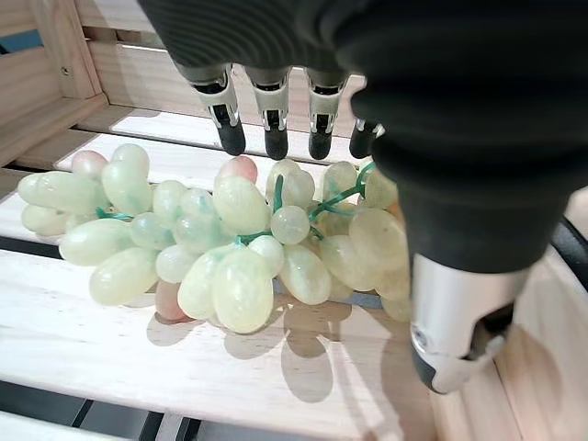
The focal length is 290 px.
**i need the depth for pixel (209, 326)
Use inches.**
About 5.6 inches.

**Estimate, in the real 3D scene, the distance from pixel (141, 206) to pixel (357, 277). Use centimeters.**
About 12.8 centimeters.

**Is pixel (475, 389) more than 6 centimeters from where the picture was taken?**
Yes.

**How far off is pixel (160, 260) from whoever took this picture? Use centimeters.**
About 14.0 centimeters.

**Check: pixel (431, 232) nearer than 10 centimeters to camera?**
Yes.

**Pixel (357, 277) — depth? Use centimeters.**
About 14.8 centimeters.

